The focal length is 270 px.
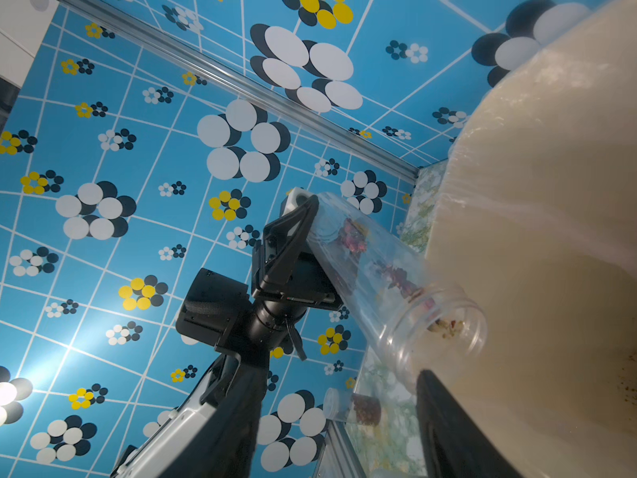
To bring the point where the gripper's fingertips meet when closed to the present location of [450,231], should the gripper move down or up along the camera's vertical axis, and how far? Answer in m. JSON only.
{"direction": "up", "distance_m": 0.054}

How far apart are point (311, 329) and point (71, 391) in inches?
23.37

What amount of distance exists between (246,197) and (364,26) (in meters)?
0.455

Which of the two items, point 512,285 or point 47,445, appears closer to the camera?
point 512,285

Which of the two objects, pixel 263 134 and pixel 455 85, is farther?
pixel 263 134

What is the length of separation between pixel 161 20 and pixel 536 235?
0.770 meters

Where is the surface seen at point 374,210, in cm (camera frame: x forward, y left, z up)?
(78.9, -17.1, 7.9)

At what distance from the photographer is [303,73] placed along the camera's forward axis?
22.37 inches

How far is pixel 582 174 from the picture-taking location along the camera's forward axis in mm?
170

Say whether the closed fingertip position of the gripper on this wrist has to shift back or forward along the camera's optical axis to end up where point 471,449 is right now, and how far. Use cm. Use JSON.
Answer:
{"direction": "back", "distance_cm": 3.7}

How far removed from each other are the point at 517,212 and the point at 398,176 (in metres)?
0.642

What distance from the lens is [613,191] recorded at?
0.552 feet

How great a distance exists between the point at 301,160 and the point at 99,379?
0.722 metres

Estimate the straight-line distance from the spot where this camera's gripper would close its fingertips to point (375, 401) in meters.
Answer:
0.614

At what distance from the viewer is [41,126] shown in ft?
2.046

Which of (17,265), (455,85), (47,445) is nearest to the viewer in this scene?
(455,85)

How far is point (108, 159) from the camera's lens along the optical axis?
65.4cm

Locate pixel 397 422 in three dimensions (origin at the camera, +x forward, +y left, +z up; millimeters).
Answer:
(528, -159, -339)

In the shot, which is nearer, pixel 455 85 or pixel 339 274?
pixel 339 274

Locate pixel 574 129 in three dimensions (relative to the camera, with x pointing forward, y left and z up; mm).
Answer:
(157, -159, 64)

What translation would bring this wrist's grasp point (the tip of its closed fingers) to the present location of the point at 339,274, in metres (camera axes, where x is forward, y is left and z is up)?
(0.111, -0.012, 0.024)

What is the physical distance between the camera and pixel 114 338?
2.255ft

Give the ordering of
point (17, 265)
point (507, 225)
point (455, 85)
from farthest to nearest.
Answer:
point (17, 265), point (455, 85), point (507, 225)

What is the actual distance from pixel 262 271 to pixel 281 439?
0.707 metres

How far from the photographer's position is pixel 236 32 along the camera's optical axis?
0.529 meters

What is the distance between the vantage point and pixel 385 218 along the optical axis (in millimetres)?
798

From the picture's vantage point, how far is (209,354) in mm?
738
